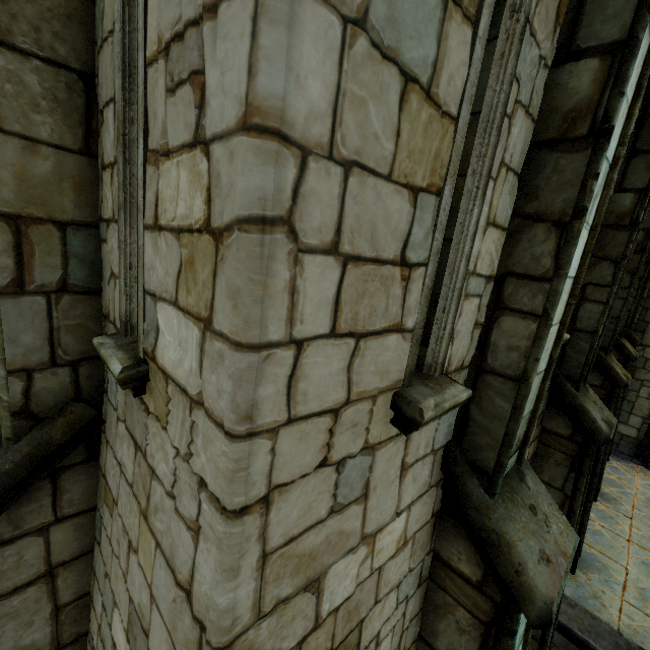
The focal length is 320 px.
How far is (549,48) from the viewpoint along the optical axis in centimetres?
156

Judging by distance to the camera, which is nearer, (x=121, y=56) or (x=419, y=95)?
(x=419, y=95)

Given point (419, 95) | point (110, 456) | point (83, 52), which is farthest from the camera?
point (110, 456)

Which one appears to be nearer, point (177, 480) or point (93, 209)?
point (177, 480)

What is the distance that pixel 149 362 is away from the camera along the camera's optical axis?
53.6 inches

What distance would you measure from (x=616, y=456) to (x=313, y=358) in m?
16.1

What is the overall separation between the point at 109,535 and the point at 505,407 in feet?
8.19

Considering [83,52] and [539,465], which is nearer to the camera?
[83,52]

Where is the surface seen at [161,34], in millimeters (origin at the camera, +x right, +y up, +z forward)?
(-515, 919, 1026)

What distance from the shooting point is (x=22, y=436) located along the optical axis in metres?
1.85

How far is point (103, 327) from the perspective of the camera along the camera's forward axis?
1946 millimetres

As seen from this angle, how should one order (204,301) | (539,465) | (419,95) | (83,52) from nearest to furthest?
(204,301)
(419,95)
(83,52)
(539,465)

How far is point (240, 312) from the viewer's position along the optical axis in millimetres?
822

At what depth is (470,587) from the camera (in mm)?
2086

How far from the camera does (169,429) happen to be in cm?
123

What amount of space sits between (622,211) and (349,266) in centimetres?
436

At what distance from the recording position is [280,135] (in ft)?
2.39

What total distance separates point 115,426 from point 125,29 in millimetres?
1931

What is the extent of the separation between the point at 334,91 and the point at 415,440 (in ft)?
5.17

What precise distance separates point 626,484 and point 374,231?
14285 millimetres

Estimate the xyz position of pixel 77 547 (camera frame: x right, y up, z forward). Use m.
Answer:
(-1.69, -1.52, 2.22)

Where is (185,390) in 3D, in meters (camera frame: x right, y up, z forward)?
(-0.47, -0.22, 1.10)

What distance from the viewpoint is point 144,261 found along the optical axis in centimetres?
131
